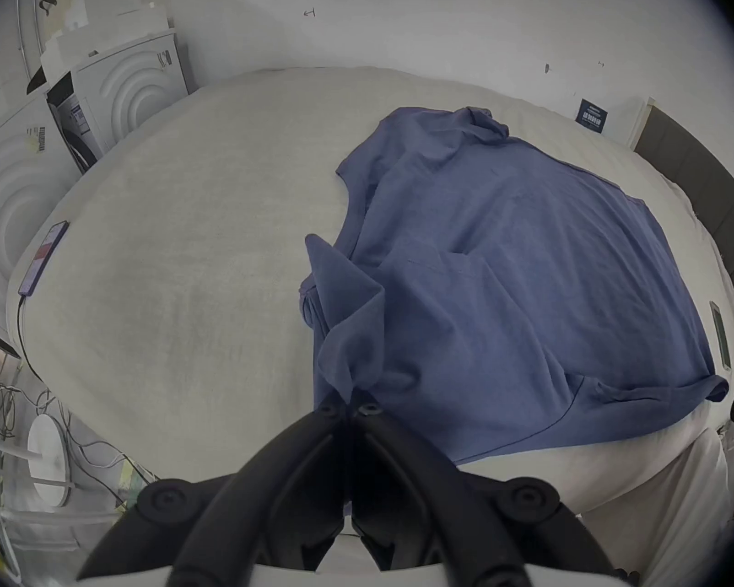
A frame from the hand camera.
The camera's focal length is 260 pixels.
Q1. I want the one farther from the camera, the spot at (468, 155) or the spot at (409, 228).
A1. the spot at (468, 155)

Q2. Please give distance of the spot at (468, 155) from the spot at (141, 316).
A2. 42.8 cm

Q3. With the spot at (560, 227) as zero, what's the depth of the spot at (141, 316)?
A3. -7.5 cm

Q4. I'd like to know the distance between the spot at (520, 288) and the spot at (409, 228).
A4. 11.2 cm

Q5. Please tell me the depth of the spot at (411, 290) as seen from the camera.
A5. 18.5 cm

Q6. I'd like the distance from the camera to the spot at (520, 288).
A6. 20.3 cm

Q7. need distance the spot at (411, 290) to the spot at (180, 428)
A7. 19.4 cm

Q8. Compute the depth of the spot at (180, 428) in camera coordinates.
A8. 13.5 cm

